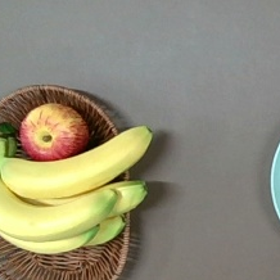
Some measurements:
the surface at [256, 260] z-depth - 59.0 cm.
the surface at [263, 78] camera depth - 57.6 cm.
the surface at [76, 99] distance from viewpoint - 62.6 cm.
